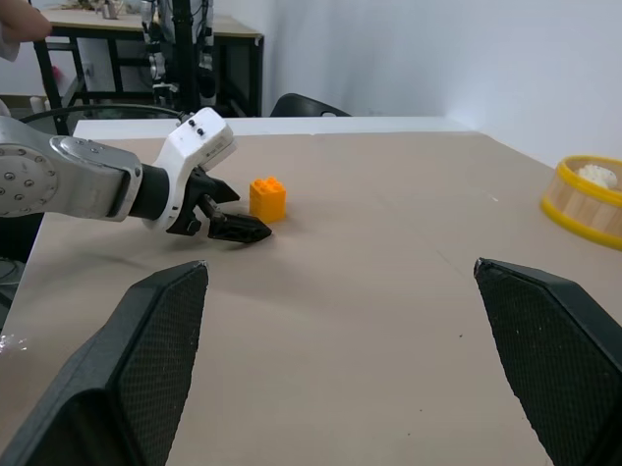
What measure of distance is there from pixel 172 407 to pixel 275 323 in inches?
8.84

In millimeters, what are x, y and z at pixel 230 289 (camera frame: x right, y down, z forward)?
(-66, 47, 322)

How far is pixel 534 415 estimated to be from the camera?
0.077m

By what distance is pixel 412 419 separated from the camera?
0.237 m

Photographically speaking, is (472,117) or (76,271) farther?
(472,117)

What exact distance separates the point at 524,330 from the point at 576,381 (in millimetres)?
16

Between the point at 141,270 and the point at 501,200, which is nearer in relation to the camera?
the point at 141,270

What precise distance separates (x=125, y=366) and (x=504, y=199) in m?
0.566

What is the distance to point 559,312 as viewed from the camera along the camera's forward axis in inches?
2.74

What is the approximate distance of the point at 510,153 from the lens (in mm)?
729

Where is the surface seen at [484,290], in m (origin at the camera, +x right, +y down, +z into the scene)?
(0.044, 0.015, 0.097)

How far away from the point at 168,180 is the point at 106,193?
0.169 feet

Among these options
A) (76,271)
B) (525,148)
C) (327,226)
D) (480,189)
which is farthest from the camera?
(525,148)

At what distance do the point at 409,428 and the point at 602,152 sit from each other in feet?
1.926

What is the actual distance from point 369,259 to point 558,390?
31.3 cm

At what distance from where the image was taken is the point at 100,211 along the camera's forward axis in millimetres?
306

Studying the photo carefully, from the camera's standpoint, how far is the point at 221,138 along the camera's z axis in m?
0.329

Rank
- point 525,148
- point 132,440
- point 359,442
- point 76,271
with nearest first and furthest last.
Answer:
point 132,440 → point 359,442 → point 76,271 → point 525,148

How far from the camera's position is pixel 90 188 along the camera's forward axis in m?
0.289

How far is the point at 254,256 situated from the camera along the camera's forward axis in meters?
0.366

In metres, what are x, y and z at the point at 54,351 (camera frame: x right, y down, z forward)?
(-0.171, 0.080, 0.256)

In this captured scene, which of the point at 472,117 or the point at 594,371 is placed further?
the point at 472,117

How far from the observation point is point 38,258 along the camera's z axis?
1.079ft
